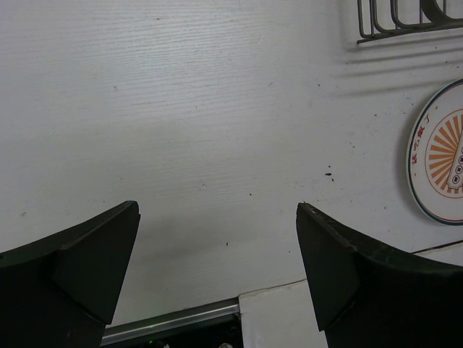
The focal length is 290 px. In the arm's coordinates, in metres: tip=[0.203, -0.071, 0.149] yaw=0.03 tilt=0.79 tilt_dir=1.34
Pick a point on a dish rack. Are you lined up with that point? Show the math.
Dish rack: pixel (431, 16)
Where the gripper would land if lowered straight down: (186, 175)
Offset right in the image ≈ 0.276 m
Offset up in the image ≈ 0.173 m
Image right, in the arm's axes = (cos(yaw), sin(yaw)) = (cos(0.03), sin(0.03)) = (1.000, 0.030)
Image up, in the arm's axes = (-sin(yaw), cos(yaw)) = (-0.030, 1.000)
Move = offset right × image right + offset up × image up = 0.276 × (1.000, 0.030) + 0.173 × (-0.030, 1.000) = (0.271, 0.181) m
Target = tip + move = (0.203, -0.071) + (0.271, 0.181) = (0.474, 0.110) m
Distance to move = √(0.271² + 0.181²) = 0.326 m
Lined up (within 0.02 m)? 0.326 ≥ 0.02, so no
